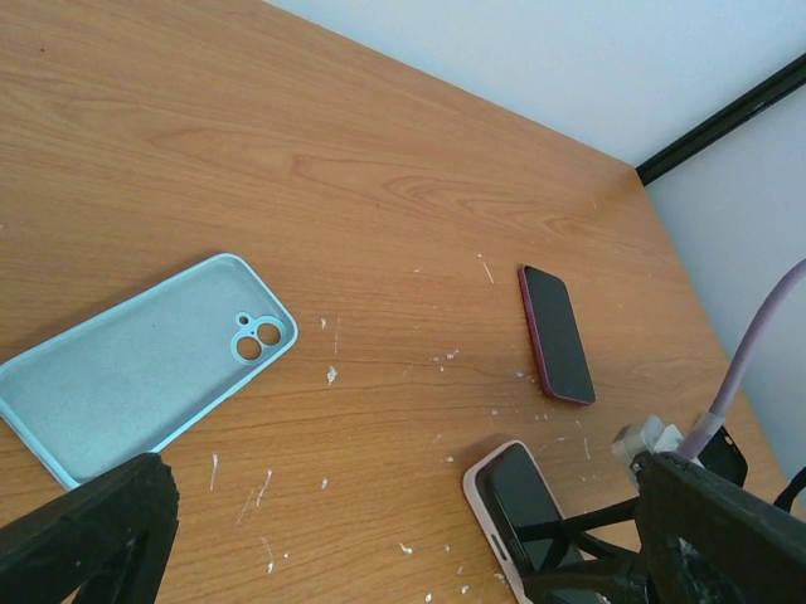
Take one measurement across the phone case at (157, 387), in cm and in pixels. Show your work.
Actual span ≈ 7.7 cm
Edge pixels: (116, 306), (180, 432)
Span in the image = √((180 − 116)² + (432 − 306)²) = 141 px
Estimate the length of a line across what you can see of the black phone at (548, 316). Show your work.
Actual span ≈ 14.2 cm
Edge pixels: (536, 270), (571, 400)
Span in the image = √((571 − 536)² + (400 − 270)²) = 135 px
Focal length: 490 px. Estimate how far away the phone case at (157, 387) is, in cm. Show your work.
Distance from the camera = focal length × actual span ÷ span in the image = 490 × 7.7 ÷ 141 = 26.8 cm
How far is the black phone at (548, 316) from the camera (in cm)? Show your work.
Distance from the camera = focal length × actual span ÷ span in the image = 490 × 14.2 ÷ 135 = 51.5 cm
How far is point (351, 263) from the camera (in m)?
0.391
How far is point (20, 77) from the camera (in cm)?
30.1
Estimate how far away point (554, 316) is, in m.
0.509
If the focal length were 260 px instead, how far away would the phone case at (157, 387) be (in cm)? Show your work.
Distance from the camera = focal length × actual span ÷ span in the image = 260 × 7.7 ÷ 141 = 14.2 cm
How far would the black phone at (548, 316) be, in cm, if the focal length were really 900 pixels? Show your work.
Distance from the camera = focal length × actual span ÷ span in the image = 900 × 14.2 ÷ 135 = 94.7 cm
